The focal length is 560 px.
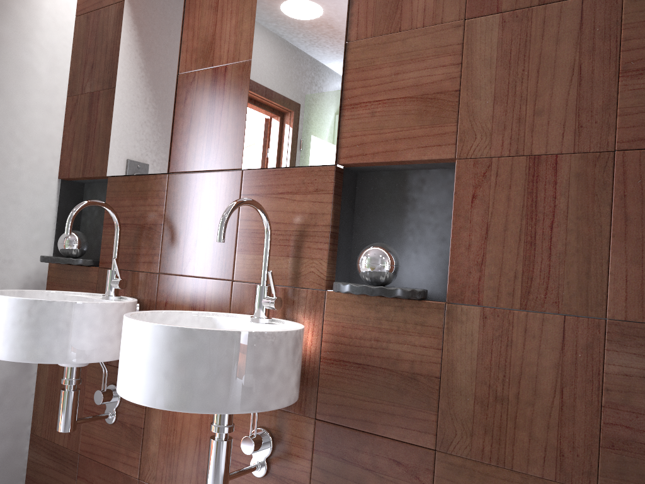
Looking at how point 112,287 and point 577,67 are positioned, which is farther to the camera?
point 112,287

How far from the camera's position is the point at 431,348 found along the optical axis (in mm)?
1228

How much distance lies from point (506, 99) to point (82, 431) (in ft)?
5.54

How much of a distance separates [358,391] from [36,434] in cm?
139

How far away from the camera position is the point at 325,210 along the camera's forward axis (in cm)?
142

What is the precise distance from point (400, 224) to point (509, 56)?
47 centimetres

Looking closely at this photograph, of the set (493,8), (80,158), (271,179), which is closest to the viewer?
(493,8)

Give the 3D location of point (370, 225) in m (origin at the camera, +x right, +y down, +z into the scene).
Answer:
(0.13, -0.04, 1.48)

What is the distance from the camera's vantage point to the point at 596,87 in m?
1.09

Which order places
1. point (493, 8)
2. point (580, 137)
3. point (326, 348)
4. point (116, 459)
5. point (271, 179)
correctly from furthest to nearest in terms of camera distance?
point (116, 459)
point (271, 179)
point (326, 348)
point (493, 8)
point (580, 137)

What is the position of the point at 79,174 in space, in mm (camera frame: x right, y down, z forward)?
(-891, -248, 2049)

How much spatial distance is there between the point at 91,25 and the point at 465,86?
60.4 inches

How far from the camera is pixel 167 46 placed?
5.99 feet

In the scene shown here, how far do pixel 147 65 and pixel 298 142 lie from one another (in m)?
0.73

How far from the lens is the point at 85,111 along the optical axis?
2.06 m

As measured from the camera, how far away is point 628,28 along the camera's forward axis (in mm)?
1062

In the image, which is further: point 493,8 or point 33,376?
point 33,376

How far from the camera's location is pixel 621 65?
1064 mm

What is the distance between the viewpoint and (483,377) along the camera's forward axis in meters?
1.16

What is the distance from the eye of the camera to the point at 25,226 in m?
2.03

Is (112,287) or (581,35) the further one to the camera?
(112,287)

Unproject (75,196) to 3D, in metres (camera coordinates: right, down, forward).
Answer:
(-0.97, -0.18, 2.19)

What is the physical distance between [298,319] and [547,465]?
0.66 meters
